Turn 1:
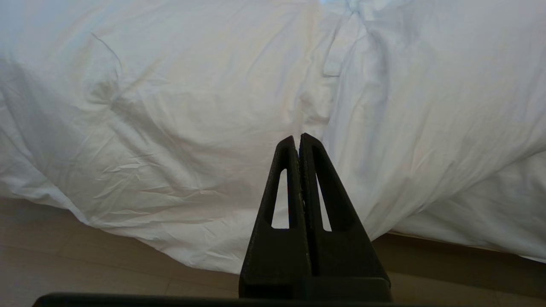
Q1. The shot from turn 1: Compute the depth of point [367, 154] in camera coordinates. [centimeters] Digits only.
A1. 34.3

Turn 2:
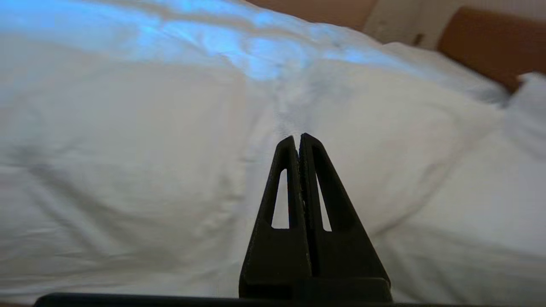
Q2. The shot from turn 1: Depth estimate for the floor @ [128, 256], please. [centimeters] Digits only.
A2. 77.6

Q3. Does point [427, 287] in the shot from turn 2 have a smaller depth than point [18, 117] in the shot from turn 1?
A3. no

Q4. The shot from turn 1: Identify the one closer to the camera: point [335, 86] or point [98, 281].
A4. point [335, 86]

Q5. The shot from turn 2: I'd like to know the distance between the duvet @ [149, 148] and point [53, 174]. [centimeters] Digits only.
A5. 14.5

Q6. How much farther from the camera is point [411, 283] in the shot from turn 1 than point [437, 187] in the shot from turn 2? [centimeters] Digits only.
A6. 17.8

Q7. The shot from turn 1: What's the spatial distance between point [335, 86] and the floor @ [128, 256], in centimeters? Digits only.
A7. 73.3

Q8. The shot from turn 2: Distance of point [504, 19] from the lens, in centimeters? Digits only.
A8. 155.7

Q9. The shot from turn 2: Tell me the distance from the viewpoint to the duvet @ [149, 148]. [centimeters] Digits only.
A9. 46.8

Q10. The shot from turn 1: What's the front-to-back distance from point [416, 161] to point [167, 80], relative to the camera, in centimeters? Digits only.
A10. 9.1

